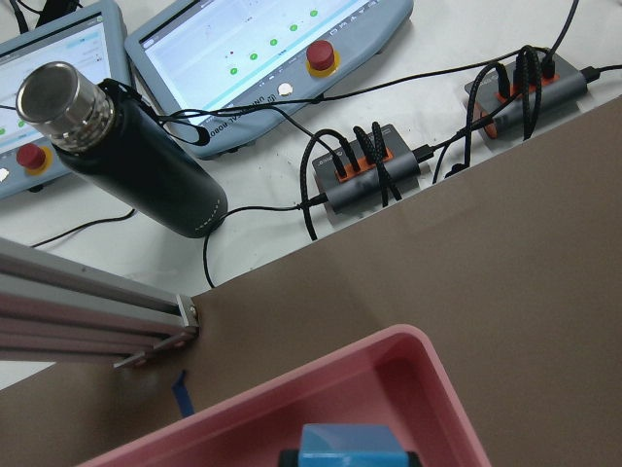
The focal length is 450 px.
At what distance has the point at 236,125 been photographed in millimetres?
487

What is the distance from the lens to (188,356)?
1.138ft

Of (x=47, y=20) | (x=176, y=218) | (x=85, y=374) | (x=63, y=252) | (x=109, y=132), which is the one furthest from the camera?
(x=47, y=20)

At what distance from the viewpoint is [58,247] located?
53.5 centimetres

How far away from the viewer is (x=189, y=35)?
1.790 ft

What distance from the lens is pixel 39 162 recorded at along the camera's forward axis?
53.2 centimetres

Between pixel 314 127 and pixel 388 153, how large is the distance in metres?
0.102

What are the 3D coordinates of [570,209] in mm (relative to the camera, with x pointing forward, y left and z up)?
(323, -186, 16)

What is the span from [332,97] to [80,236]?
1.111 feet

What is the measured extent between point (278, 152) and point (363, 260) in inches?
8.39

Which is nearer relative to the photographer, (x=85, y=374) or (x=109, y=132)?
(x=109, y=132)

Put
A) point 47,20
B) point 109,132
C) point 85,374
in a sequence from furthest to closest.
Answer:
point 47,20
point 85,374
point 109,132

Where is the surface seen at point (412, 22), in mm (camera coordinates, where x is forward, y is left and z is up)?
(520, -116, 242)

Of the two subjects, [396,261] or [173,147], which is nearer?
[396,261]

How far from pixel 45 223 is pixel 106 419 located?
0.307m

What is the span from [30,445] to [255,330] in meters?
0.203

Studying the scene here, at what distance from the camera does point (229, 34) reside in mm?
531

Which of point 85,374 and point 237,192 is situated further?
point 237,192

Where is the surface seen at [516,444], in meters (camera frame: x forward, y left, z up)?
(0.287, -0.131, -0.136)

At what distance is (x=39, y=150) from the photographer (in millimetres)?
529

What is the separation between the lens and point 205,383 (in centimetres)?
33.9

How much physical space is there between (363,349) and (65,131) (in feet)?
0.796

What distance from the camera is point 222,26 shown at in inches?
21.16
